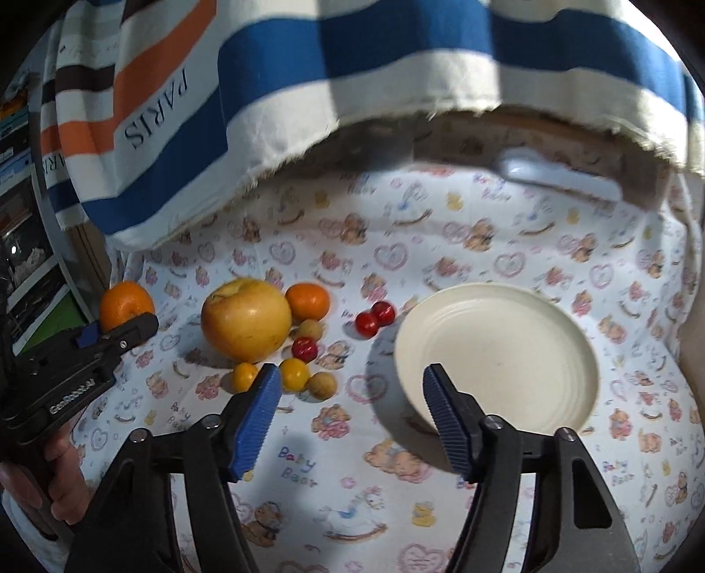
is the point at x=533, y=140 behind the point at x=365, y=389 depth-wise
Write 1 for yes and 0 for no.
1
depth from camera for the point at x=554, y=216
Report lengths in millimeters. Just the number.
203
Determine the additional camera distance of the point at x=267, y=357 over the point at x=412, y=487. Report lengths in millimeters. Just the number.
105
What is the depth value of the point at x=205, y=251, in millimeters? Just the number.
347
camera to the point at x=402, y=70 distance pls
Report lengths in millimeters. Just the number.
140
